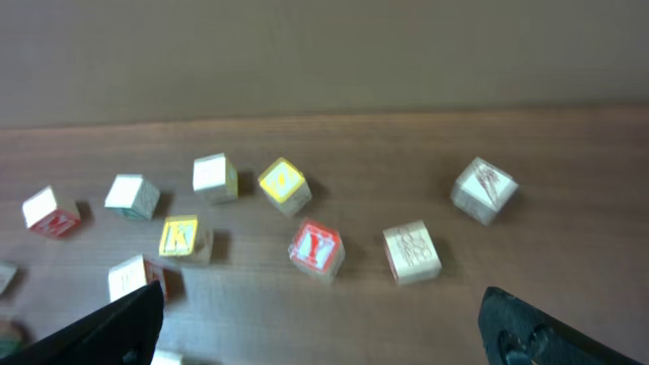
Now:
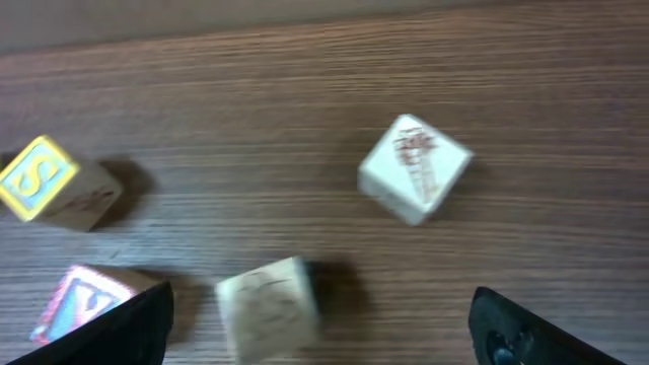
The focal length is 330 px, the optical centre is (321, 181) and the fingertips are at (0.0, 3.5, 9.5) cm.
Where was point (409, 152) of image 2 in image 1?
[483, 178]
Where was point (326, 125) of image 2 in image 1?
[429, 167]
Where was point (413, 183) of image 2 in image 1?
[488, 195]
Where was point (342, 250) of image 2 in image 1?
[443, 236]
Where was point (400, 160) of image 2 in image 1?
[479, 182]
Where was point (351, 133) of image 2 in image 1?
[444, 173]
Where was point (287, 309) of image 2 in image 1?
[423, 251]
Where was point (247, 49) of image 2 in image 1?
[381, 125]
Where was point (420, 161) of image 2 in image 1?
[489, 184]
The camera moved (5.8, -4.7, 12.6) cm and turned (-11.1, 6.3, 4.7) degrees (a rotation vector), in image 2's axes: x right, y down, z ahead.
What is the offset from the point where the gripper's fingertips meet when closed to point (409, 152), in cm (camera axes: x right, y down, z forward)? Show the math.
In image 1: (483, 178)
Lens distortion: small
With the camera's turn undone = (483, 178) rotated by (11.1, -6.3, -4.7) degrees = (440, 103)
Parallax in y = 103 - 152 = -49 px
Pixels from centre = 103 - 181 = -78 px
Depth = (focal length * move down - pixels from centre * move ahead) / parallax = (330 * (-4.7) - (-78) * 12.6) / (-49) = (-1551 - (-982.8)) / (-49) = -568.2 / (-49) = 11.6 cm
Right of the camera = (x - centre x) * depth / focal length = (409 - 321) * 11.6 / 330 = 3.1 cm
Down from the camera = (y - centre y) * depth / focal length = (152 - 181) * 11.6 / 330 = -1.0 cm
Offset = (right, down, depth) - fingertips = (3.1, -1.0, 11.6) - (0.0, 3.5, 9.5) = (3.1, -4.5, 2.1) cm
Is that point where the fingertips would close? no
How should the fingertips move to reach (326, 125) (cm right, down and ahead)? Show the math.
In image 1: (429, 167)
Lens distortion: small
With the camera's turn undone = (429, 167) rotated by (11.1, -6.3, -4.7) degrees = (388, 96)
Parallax in x = 388 - 326 = 62 px
Pixels from centre = 388 - 321 = 67 px
Depth = (focal length * move right - pixels from centre * move ahead) / parallax = (330 * 5.8 - 67 * 12.6) / 62 = (1914 - 844.2) / 62 = 1069.8 / 62 = 17.3 cm
Right of the camera = (x - centre x) * depth / focal length = (326 - 321) * 17.3 / 330 = 0.3 cm
Down from the camera = (y - centre y) * depth / focal length = (125 - 181) * 17.3 / 330 = -2.9 cm
Offset = (right, down, depth) - fingertips = (0.3, -2.9, 17.3) - (0.0, 3.5, 9.5) = (0.3, -6.4, 7.8) cm
Is that point where the fingertips would close? no
